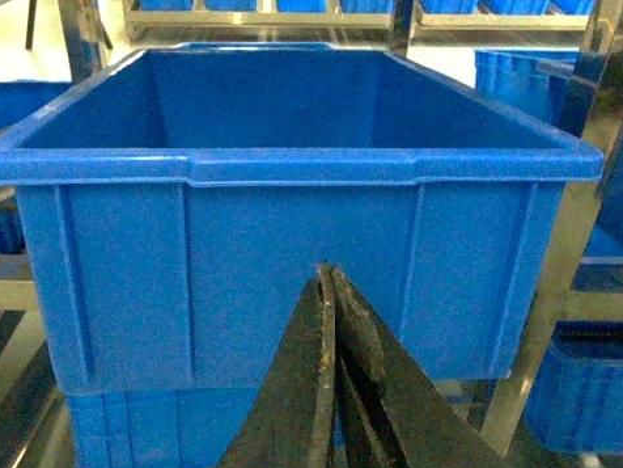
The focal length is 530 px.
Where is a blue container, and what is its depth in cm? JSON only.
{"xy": [282, 164], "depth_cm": 27.9}
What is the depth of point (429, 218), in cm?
30.9
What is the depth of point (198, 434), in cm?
72.3
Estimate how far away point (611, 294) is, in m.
0.493
